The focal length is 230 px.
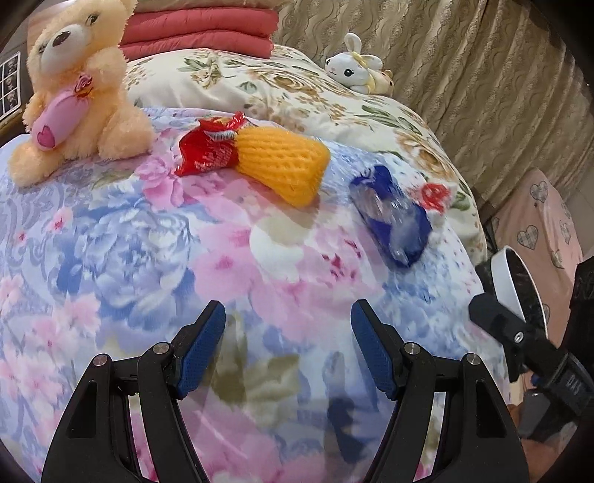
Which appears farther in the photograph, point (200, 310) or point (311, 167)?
point (311, 167)

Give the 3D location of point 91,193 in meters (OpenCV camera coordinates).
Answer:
(-0.176, -0.046, 0.149)

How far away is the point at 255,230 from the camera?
0.173 metres

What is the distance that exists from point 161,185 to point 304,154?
12.4cm

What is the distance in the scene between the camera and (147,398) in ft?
0.156

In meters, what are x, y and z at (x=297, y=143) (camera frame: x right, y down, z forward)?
(0.009, -0.079, 0.167)

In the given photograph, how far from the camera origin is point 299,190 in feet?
0.553

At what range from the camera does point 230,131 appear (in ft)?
0.573

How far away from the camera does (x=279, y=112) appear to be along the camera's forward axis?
1.183 feet

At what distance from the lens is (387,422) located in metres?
0.102

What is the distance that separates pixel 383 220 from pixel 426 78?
1.477m

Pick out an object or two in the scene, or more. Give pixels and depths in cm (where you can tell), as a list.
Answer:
- orange foam net [286, 165]
- crumpled blue plastic wrapper [390, 215]: 17.0 cm
- red foil wrapper [208, 148]: 18.8 cm
- floral quilt [111, 242]: 13.0 cm
- peach teddy bear [77, 93]
- white-and-red paper wad [434, 196]: 19.6 cm

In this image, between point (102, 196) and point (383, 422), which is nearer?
point (383, 422)

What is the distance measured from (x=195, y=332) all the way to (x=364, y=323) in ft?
0.249

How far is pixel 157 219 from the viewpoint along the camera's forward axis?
0.154 metres

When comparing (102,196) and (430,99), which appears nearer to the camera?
(102,196)

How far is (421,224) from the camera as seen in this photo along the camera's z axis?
16.6 centimetres

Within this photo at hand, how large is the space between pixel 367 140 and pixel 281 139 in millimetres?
280
